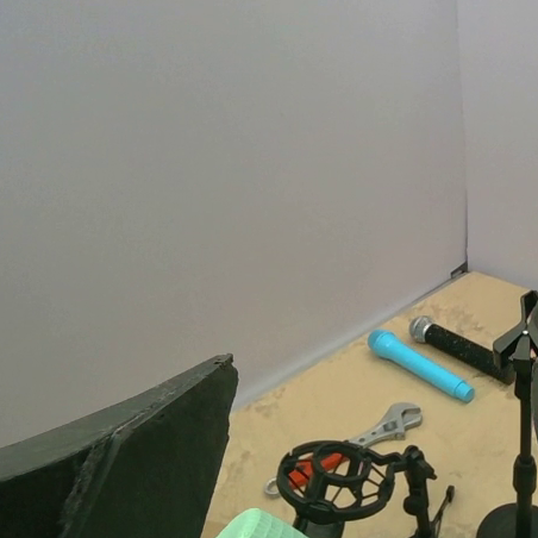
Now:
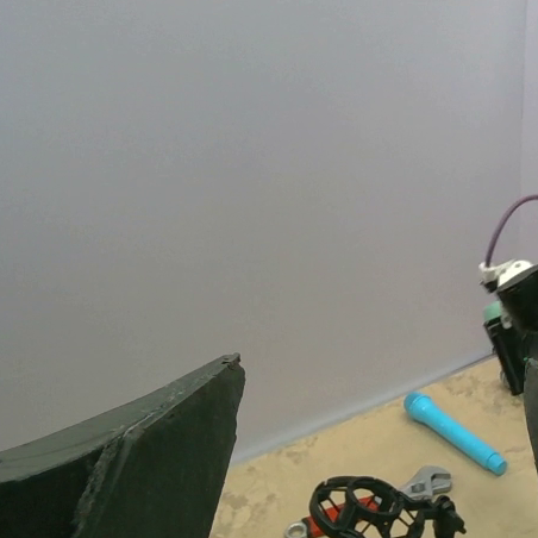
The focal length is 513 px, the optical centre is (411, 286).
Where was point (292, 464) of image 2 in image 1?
[262, 419]
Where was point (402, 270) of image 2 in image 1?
[349, 208]
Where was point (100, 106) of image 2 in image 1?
out of view
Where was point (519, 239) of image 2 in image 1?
[467, 159]
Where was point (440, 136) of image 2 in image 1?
[371, 57]
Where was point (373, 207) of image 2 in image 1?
[308, 145]
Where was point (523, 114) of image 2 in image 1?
[458, 23]
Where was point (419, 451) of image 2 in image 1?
[387, 389]
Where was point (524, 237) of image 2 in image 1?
[471, 156]
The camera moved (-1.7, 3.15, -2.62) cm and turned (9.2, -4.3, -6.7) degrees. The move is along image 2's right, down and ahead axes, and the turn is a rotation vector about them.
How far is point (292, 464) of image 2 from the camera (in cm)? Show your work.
Same point in image 1: (262, 419)
Lens distortion: small
Corrected for the turn = (262, 419) rotated by (-9.2, 4.3, 6.7) degrees = (276, 490)
Shift in y = 490 - 464 = 26 px
Pixels from centre = 490 - 286 = 204 px
Depth = (focal length · move down - pixels from centre · move ahead) / shift = (513 · 3.15 - 204 · (-2.62)) / 26 = (1615.95 - (-534.48)) / 26 = 2150.43 / 26 = 82.7 cm
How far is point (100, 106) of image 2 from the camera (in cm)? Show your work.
Same point in image 1: out of view, so can't triangulate
Depth ≈ 62.5 cm
